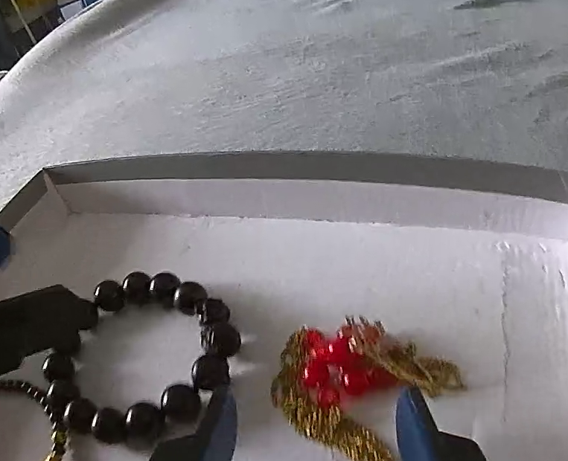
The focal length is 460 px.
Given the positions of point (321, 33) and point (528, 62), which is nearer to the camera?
point (528, 62)

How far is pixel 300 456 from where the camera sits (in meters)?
0.133

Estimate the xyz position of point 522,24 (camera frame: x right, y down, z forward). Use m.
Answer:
(0.238, -0.221, 0.392)

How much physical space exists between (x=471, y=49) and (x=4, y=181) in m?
0.410

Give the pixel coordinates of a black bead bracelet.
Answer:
[155, 358]

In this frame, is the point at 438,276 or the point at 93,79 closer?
the point at 438,276

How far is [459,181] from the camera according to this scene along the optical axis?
0.575ft

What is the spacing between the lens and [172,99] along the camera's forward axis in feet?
1.217

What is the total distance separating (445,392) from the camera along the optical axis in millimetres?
138

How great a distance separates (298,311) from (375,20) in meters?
0.363

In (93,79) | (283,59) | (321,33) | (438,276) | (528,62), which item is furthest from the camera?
(93,79)

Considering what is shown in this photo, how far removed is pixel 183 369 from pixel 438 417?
9.6cm

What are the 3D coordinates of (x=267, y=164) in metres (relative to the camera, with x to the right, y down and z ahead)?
(-0.007, -0.029, 0.203)

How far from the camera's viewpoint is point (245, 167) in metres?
0.207

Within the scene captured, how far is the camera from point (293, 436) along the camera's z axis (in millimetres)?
139

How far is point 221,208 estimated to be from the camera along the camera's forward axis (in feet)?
0.739

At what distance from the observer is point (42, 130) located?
0.399 m

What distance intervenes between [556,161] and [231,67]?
284 millimetres
